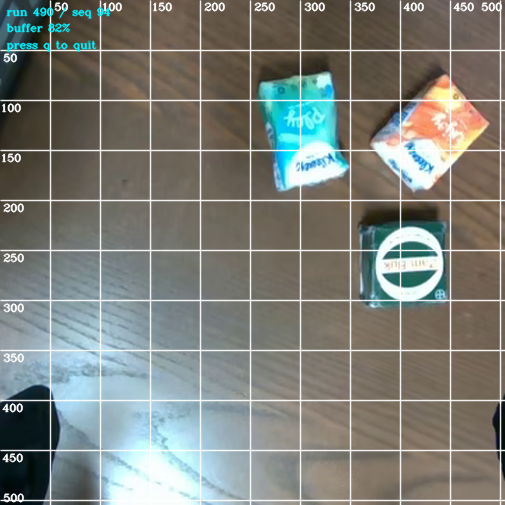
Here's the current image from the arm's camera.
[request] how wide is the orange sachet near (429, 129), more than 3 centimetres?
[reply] Yep
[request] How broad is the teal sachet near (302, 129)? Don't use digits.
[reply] Five centimetres
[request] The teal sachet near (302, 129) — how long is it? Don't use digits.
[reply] Seven centimetres
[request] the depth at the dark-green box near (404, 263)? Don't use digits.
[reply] Thirty-four centimetres
